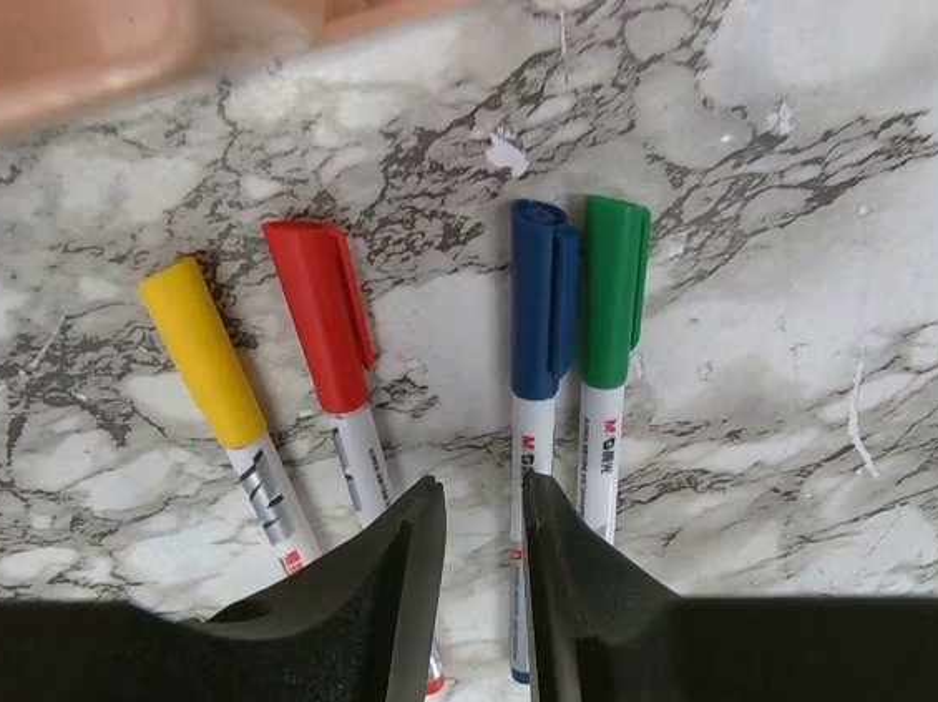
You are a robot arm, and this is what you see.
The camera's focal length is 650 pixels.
In this wrist photo, which way must the green cap located at (616,224) be shifted sideways to sit at the horizontal centre?
[A] left
[B] right
A
right or left: to end up in the horizontal centre of the frame, which way does the yellow cap located at (178,299) move?
[A] left
[B] right
B
As the camera sees it, how much left or right, up or down, and forward or back does the yellow cap located at (178,299) need to travel to get to the blue cap located at (547,244)?
[A] 7.2 centimeters right, 1.1 centimeters up, 0.1 centimeters forward
[B] 7.2 centimeters left, 1.1 centimeters up, 0.1 centimeters forward
A
is the blue cap located at (547,244) too wide for a gripper opening of 3 centimeters?
[A] No
[B] Yes
A
Please say whether the yellow cap located at (178,299) is too wide for gripper fingers that open to 2.7 centimeters.
[A] No
[B] Yes
A
